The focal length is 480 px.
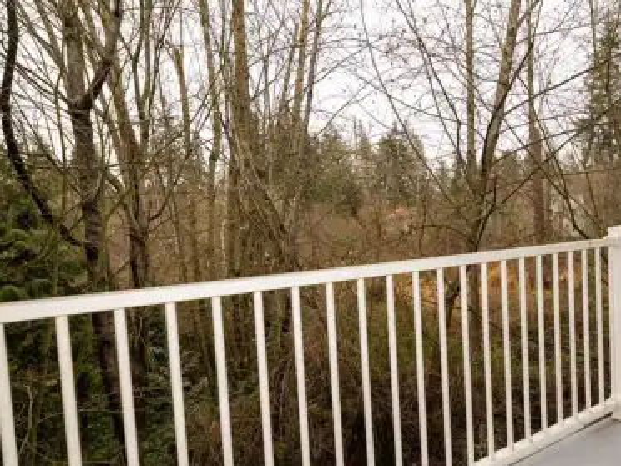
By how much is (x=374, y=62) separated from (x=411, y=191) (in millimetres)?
1201

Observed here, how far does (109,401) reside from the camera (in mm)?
3886

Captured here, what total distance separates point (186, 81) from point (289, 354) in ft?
7.40

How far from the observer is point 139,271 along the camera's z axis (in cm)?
372

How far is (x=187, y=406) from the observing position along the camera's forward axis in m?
4.21

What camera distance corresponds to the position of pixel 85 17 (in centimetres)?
316

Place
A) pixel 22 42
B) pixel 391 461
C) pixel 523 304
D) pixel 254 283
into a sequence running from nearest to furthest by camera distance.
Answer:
pixel 254 283
pixel 523 304
pixel 22 42
pixel 391 461

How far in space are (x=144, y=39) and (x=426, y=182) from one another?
8.10 feet

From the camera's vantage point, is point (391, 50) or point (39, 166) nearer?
point (39, 166)

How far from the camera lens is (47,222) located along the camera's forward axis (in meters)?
3.36

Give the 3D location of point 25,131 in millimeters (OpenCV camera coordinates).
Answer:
(-1606, -584, 3166)

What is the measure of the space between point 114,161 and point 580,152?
12.1 feet

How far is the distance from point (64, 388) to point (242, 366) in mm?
3254

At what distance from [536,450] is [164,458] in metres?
3.05

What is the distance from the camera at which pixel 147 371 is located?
4020 mm

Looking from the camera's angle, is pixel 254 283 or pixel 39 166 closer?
pixel 254 283

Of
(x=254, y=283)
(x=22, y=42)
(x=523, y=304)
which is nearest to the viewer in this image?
(x=254, y=283)

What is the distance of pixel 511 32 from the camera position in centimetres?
376

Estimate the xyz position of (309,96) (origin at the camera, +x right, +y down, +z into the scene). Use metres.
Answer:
(0.02, -1.07, 3.87)

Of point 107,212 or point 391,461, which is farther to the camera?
point 391,461

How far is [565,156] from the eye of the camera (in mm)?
3978

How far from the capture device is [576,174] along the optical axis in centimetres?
406

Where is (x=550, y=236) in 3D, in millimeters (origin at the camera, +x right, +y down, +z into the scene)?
(2344, 30, 4336)
